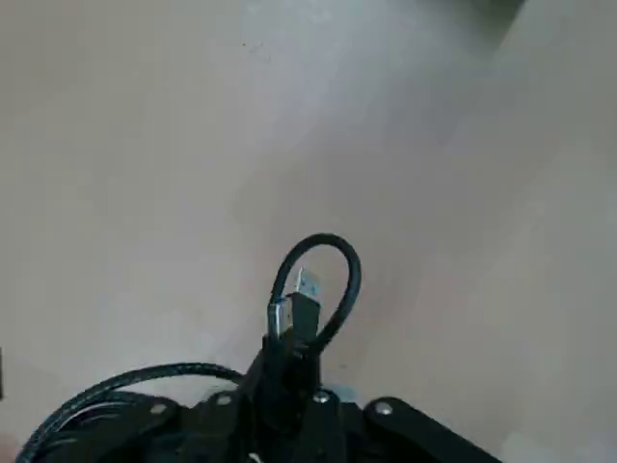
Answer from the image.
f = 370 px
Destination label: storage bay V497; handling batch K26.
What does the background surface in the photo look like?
The background is a plain, pale greyish-beige surface with soft shadows.
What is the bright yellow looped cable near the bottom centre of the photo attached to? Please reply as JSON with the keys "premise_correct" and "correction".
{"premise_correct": false, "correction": "The looped cable is black, not bright yellow."}
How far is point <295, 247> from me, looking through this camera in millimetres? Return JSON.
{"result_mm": 381}
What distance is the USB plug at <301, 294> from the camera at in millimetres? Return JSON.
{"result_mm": 161}
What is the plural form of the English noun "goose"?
Geese
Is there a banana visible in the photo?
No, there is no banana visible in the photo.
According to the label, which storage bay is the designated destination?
The designated destination is storage bay V497.
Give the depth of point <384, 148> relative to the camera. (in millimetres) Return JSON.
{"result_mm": 387}
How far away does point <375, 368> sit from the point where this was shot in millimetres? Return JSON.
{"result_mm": 431}
